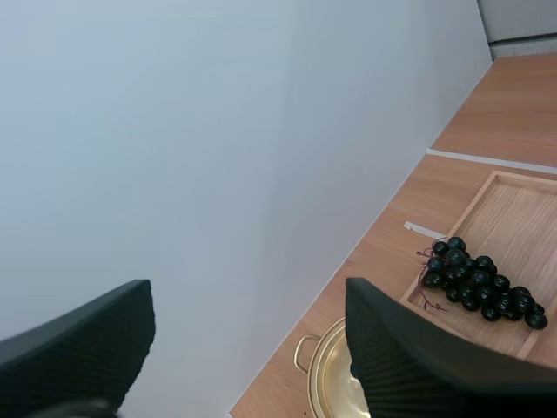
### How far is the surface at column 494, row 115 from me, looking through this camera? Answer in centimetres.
62.4 cm

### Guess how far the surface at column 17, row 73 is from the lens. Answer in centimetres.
30.0 cm

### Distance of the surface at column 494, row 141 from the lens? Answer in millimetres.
589 mm

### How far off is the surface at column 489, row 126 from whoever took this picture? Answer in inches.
24.2 in

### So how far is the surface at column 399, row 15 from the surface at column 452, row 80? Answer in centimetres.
19.8 cm

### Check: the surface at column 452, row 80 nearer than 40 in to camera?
Yes

